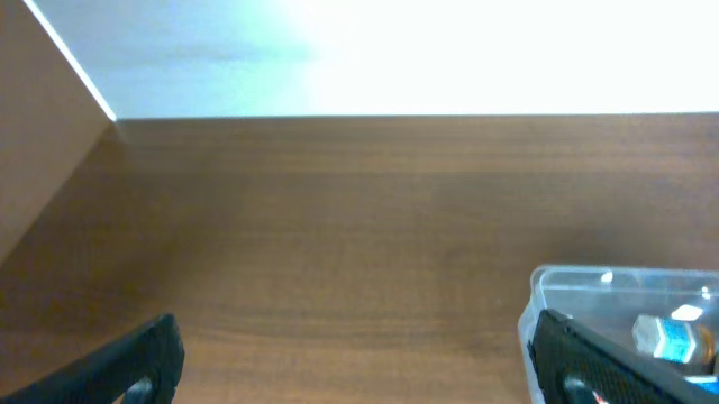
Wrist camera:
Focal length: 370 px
Estimate how far from the lens the surface at (79, 67) is. (Unit: millimetres)
Answer:
Around 627 mm.
quick check: the surface at (56, 34) or the surface at (28, 347) closer to cam?
Answer:
The surface at (28, 347).
From the surface at (270, 118), how far is the surface at (233, 244)? (Unit: millimetres)
Answer:
Around 283 mm.
From this vantage point, how far off is the surface at (503, 357)? (Unit: millimetres)
Answer:
Around 393 mm.
Which is the closer of the two, the surface at (233, 244) or the surface at (215, 100)?
Answer:
The surface at (233, 244).
Straight-line distance, the surface at (503, 357) to the surface at (215, 100)? (Unit: millimetres)
Answer:
Around 617 mm.
How far away from the viewer does the surface at (270, 118) sit? (Unit: millimetres)
Answer:
Around 690 mm.
Could you tell me how far apart the surface at (28, 347) and the surface at (79, 67) really are? (Unit: millimetres)
Answer:
Around 462 mm.
